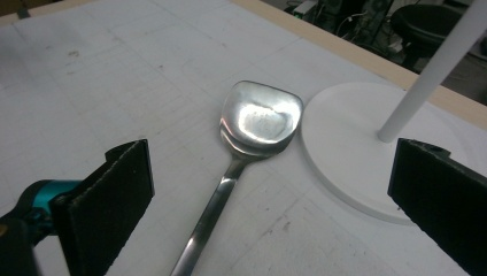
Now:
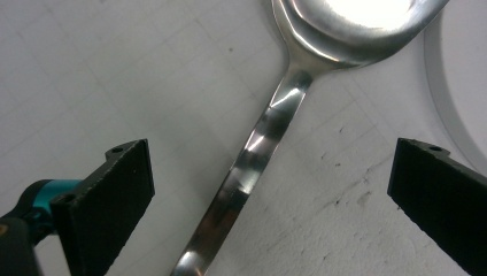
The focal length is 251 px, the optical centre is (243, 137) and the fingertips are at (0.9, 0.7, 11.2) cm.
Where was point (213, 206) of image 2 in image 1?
[196, 230]
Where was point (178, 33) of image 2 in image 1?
[174, 153]
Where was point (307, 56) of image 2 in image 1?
[242, 156]
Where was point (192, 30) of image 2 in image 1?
[181, 151]
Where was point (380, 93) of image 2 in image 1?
[284, 170]
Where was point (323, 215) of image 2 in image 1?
[263, 240]
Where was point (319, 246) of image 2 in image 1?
[265, 261]
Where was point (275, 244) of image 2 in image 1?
[235, 262]
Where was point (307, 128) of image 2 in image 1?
[246, 191]
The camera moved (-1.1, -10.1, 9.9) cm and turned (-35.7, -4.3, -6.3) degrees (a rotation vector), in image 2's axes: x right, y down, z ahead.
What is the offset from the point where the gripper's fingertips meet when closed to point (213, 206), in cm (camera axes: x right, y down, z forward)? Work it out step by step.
Same point in image 1: (196, 230)
Lens distortion: small
With the camera's turn undone = (196, 230) rotated by (35.7, 4.3, 6.3) degrees = (216, 64)
Parallax in y = 64 − 206 = -142 px
Pixels from centre = 64 − 137 = -73 px
Depth = (focal length × move down − pixels from centre × move ahead) / parallax = (251 × (-10.1) − (-73) × 9.9) / (-142) = (-2535.1 − (-722.7)) / (-142) = -1812.4 / (-142) = 12.8 cm
Right of the camera = (x − centre x) × depth / focal length = (213 − 243) × 12.8 / 251 = -1.5 cm
Down from the camera = (y − centre y) × depth / focal length = (206 − 137) × 12.8 / 251 = 3.5 cm
Offset = (right, down, depth) − fingertips = (-1.5, 3.5, 12.8) − (0.9, 0.7, 11.2) = (-2.4, 2.8, 1.6) cm
If I closed now, would that point be between the fingertips? no
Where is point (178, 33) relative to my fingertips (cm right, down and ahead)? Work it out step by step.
Same point in image 1: (174, 153)
Lens distortion: small
With the camera's turn undone = (174, 153) rotated by (35.7, 4.3, 6.3) degrees = (192, -27)
Parallax in y = -27 − 33 = -60 px
Pixels from centre = -27 − 137 = -164 px
Depth = (focal length × move down − pixels from centre × move ahead) / parallax = (251 × (-10.1) − (-164) × 9.9) / (-60) = (-2535.1 − (-1623.6)) / (-60) = -911.5 / (-60) = 15.2 cm
Right of the camera = (x − centre x) × depth / focal length = (178 − 243) × 15.2 / 251 = -3.9 cm
Down from the camera = (y − centre y) × depth / focal length = (33 − 137) × 15.2 / 251 = -6.3 cm
Offset = (right, down, depth) − fingertips = (-3.9, -6.3, 15.2) − (0.9, 0.7, 11.2) = (-4.8, -7.0, 4.0) cm
If I closed now, would that point be between the fingertips? no
